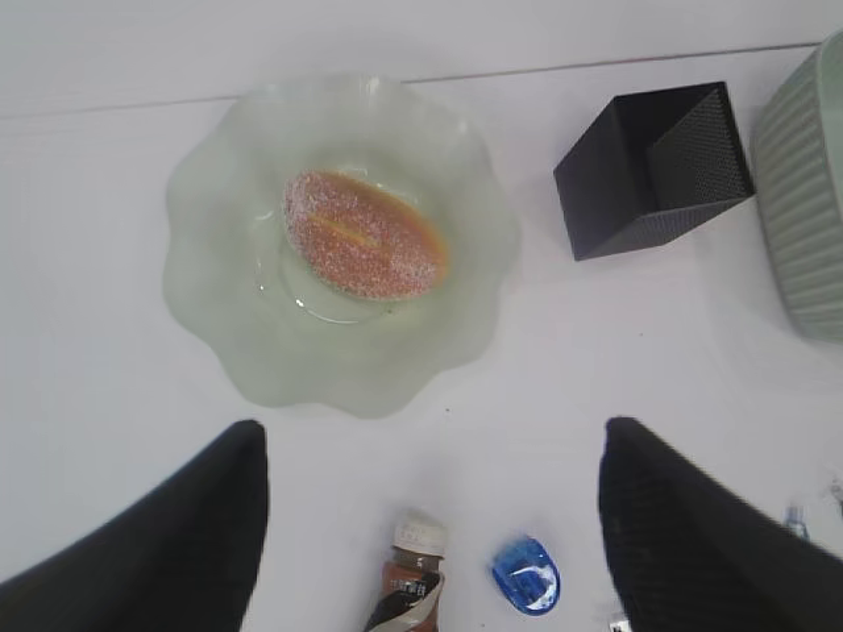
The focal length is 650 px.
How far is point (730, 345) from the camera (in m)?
0.470
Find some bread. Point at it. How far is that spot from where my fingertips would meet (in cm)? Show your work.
Where the fingertips would meet: pixel (434, 464), depth: about 12.0 cm
Bread: pixel (361, 237), depth: about 38.9 cm
Ahead = object depth - fingertip depth = 38.9 - 12.0 = 26.9 cm
Right of the fingertips: about -3.9 cm
Down from the fingertips: about -6.6 cm
Total distance = sqrt(ahead^2 + right^2 + down^2) = sqrt(26.9^2 + (-3.9)^2 + (-6.6)^2) = 28.0 cm
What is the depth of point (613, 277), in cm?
47.1
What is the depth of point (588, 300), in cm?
46.5
